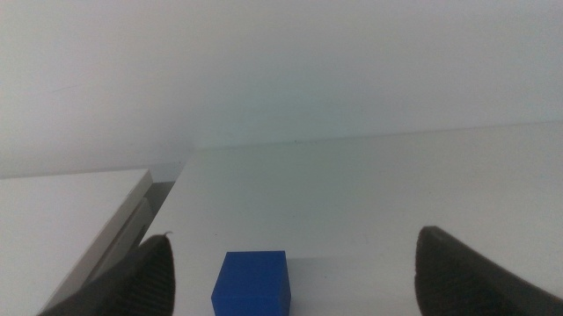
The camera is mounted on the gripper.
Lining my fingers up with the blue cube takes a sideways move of 2.6 centimetres left.
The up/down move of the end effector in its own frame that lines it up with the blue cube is 12.6 centimetres down.
